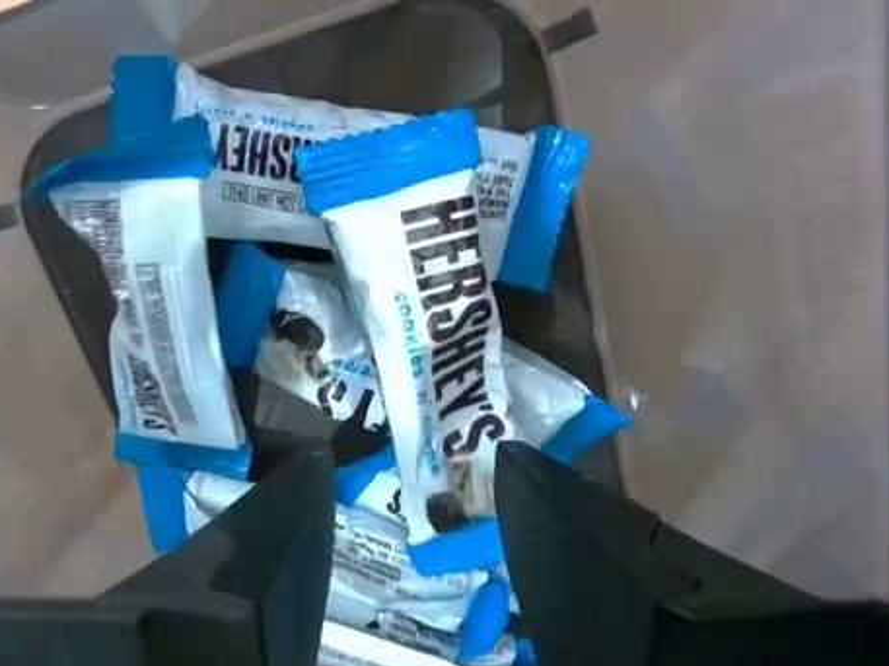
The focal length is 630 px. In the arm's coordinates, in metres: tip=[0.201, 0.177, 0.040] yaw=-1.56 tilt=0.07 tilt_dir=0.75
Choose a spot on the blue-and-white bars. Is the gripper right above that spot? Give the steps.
Blue-and-white bars: pixel (417, 310)
Where the gripper would land: (415, 436)
Error right in the image ≈ -0.001 m
Error up in the image ≈ 0.025 m
Image right, in the arm's axes = (cos(yaw), sin(yaw)) = (cos(-1.56), sin(-1.56)) = (0.011, -1.000)
Image up, in the arm's axes = (-sin(yaw), cos(yaw)) = (1.000, 0.011)
Move = error right × image right + error up × image up = -0.001 × (0.011, -1.000) + 0.025 × (1.000, 0.011) = (0.025, 0.001) m
Goal = tip + move = (0.201, 0.177) + (0.025, 0.001) = (0.226, 0.178) m
Length of the move = √(0.025² + 0.001²) = 0.025 m
Lined up (within 0.02 m)? 0.025 ≥ 0.02, so no
